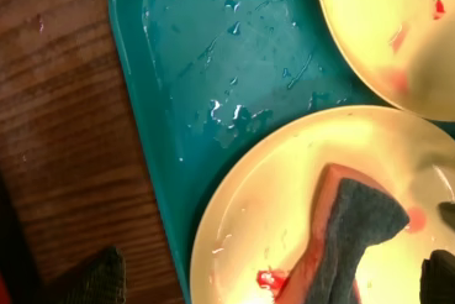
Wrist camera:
Pushing the sponge located at column 360, row 216 rightward: does that bring it nearer the image centre?
a. yes
b. no

b

Which vertical rule-of-thirds line is the sponge located at column 360, row 216 farther from: right or left?
a. right
b. left

b

